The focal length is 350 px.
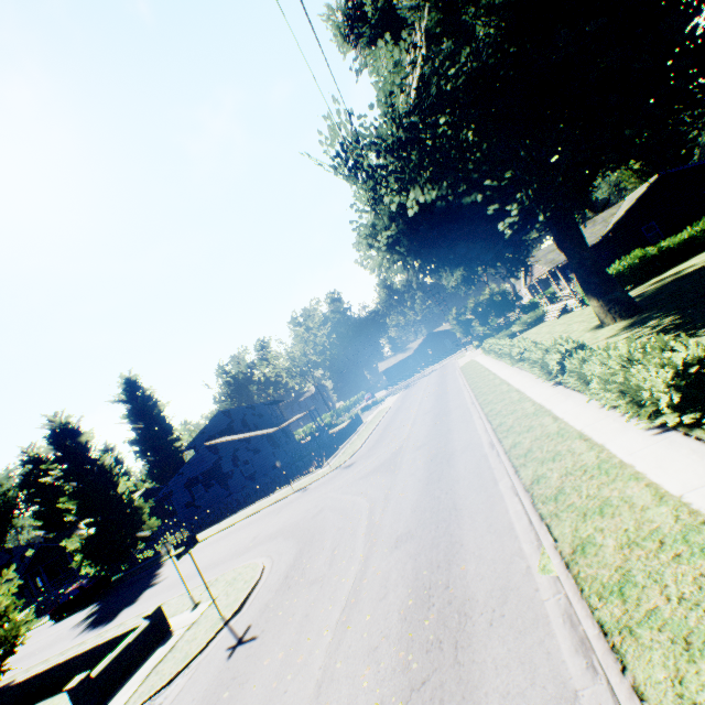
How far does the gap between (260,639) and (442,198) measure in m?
20.2

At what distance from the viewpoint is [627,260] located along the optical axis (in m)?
27.6

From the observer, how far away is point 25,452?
5200 cm

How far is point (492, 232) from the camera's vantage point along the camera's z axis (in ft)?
54.4

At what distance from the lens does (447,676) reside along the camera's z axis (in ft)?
15.6

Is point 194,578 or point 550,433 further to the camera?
point 194,578

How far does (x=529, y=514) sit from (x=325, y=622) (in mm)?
4808

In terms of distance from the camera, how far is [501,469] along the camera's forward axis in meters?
9.84

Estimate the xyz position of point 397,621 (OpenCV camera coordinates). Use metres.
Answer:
(0.80, 4.82, 6.31)

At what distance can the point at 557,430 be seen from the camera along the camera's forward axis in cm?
997

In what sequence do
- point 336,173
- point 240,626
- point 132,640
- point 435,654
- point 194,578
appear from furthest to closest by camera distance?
point 194,578 → point 336,173 → point 132,640 → point 240,626 → point 435,654

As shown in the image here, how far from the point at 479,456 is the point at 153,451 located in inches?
2372

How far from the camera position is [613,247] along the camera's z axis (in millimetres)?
30953

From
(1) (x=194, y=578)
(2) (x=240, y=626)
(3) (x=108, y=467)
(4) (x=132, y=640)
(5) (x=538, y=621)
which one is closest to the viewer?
(5) (x=538, y=621)

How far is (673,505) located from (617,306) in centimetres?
1704

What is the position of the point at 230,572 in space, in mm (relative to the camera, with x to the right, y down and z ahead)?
(-4899, 8845, 14188)

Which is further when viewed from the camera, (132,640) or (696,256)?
(696,256)

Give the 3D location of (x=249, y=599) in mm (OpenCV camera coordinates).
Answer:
(-3173, 7619, 10859)

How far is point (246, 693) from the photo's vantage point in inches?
264

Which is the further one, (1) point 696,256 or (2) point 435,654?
(1) point 696,256

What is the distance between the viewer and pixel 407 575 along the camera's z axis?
7.50 m

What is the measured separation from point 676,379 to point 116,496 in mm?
39494

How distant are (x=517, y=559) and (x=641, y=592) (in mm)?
2114
